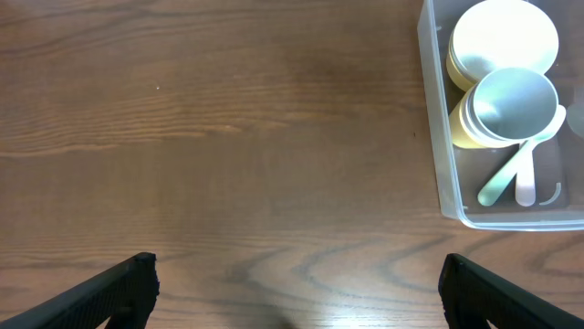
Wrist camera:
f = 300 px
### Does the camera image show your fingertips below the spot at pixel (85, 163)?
Yes.

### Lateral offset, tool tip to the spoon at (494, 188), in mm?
267 mm right or so.

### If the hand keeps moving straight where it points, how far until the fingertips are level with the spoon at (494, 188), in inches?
I'd say 10.5 in.

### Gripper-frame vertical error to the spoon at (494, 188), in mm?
The gripper should go 128 mm down.

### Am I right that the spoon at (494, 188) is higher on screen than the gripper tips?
Yes.

